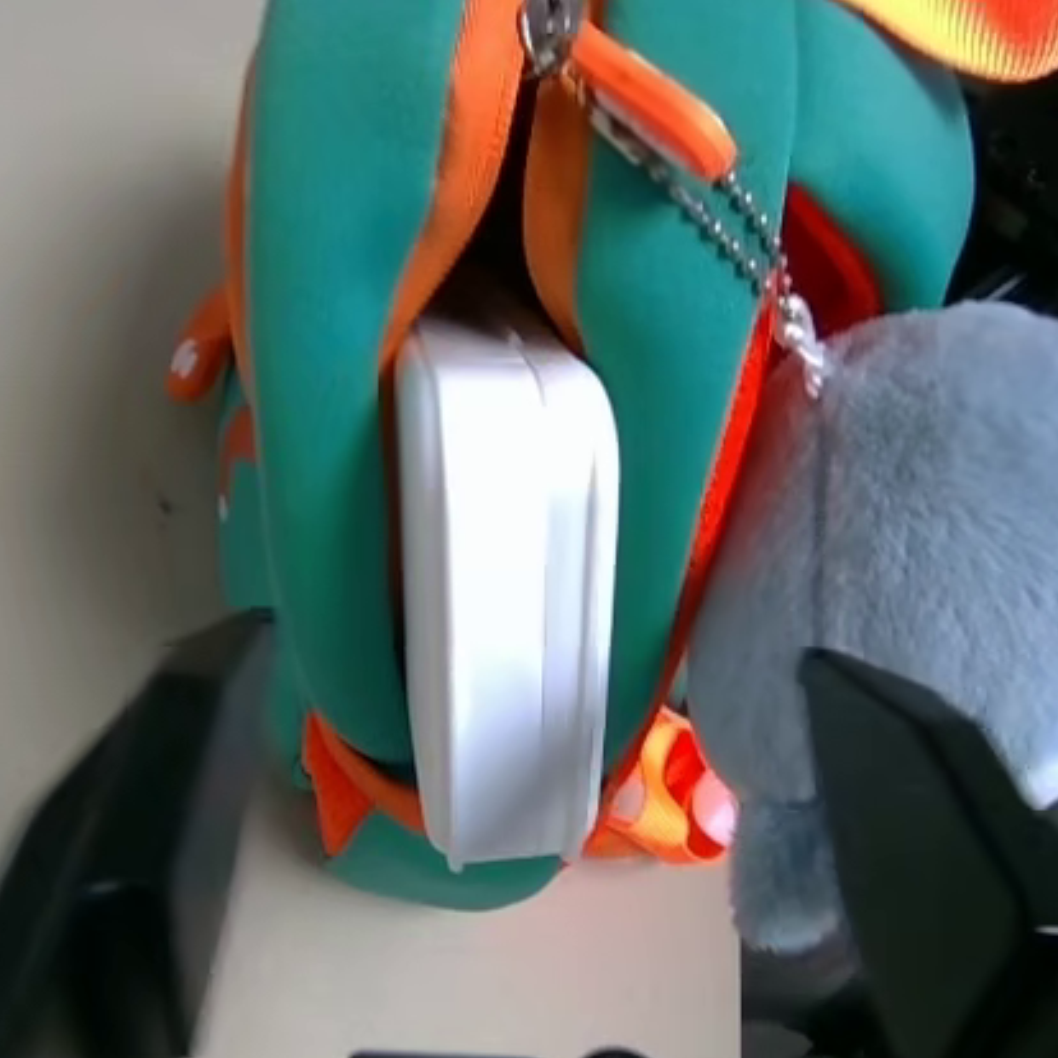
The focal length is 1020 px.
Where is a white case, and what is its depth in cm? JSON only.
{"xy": [509, 451], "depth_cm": 14.2}
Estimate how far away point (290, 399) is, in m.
0.15
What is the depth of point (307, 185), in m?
0.13
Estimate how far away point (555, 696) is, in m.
0.16
